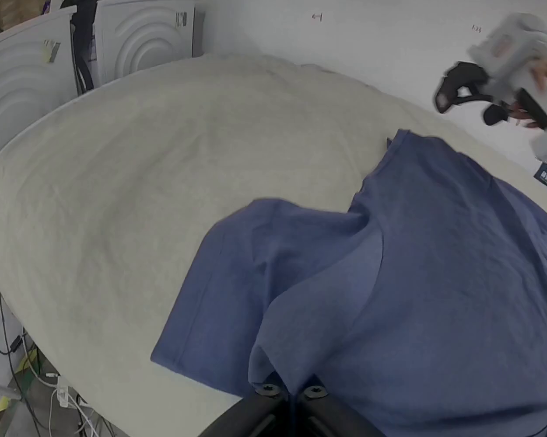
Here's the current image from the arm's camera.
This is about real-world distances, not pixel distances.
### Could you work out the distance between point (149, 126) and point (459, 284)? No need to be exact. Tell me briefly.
That's roughly 0.47 meters.

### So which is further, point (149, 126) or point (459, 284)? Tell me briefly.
Point (149, 126), by depth.

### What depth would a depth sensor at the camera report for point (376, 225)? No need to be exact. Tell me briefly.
Estimated at 0.23 meters.

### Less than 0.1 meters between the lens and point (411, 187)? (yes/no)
no

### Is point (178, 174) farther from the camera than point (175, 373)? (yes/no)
yes

